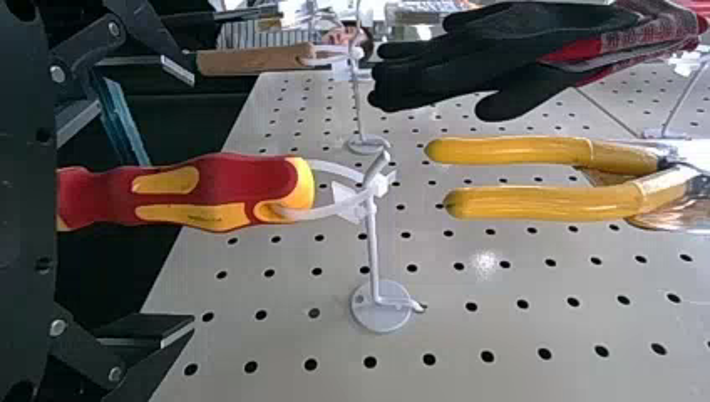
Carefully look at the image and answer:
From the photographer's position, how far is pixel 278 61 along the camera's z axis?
276mm

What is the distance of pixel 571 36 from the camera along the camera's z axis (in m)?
0.243

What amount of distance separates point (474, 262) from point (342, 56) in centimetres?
18.1

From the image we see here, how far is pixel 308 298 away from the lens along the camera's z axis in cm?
20.7

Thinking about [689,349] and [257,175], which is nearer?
[257,175]

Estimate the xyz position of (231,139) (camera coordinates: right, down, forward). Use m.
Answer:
(-0.125, -0.058, 0.353)

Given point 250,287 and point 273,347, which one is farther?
point 250,287

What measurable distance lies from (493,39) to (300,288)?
0.211 metres

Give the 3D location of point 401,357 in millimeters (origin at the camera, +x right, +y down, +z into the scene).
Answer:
(20, 78, 179)

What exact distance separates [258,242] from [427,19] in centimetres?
31.6

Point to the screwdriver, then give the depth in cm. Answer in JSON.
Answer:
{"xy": [235, 180], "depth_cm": 13.1}

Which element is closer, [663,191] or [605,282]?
[663,191]

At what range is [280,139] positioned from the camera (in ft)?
1.154

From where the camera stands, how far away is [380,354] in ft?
0.593

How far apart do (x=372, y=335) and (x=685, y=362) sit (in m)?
0.153

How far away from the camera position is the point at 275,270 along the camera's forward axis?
223 mm

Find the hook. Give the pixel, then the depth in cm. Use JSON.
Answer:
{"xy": [374, 243], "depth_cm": 16.7}

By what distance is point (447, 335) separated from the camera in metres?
0.188

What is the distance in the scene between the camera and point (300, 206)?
0.138 metres
